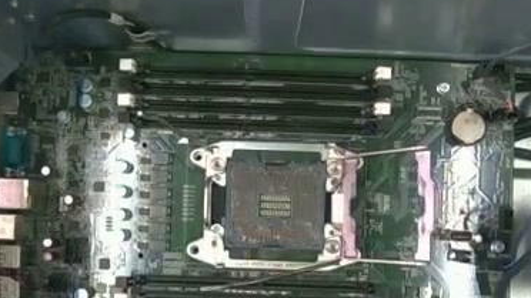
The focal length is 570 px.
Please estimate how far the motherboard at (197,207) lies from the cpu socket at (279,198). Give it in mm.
About 49 mm, straight-line.

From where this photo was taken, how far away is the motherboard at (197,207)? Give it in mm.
Estimated at 341 mm.

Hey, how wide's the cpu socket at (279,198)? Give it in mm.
About 87 mm across.

